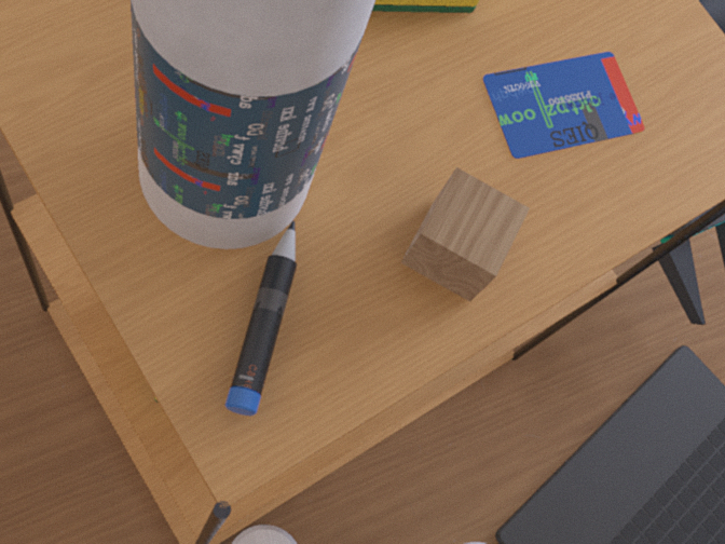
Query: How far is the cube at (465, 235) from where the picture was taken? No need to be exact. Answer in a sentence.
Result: The range from the camera to the cube at (465, 235) is 0.46 meters.
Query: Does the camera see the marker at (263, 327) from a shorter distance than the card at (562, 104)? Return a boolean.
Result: True
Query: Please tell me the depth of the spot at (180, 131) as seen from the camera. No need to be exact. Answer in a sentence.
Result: In camera coordinates, the spot at (180, 131) has a depth of 0.38 meters.
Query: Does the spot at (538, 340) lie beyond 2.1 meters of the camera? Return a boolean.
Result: False
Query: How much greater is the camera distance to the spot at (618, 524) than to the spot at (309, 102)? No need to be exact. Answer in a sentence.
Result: From the viewpoint, the spot at (618, 524) is farther than the spot at (309, 102) by approximately 0.65 meters.
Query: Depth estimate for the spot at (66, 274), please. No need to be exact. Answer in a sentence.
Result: The spot at (66, 274) has a depth from the camera of 0.72 meters.
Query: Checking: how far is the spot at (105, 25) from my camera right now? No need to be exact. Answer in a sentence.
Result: The spot at (105, 25) has a depth from the camera of 0.51 meters.
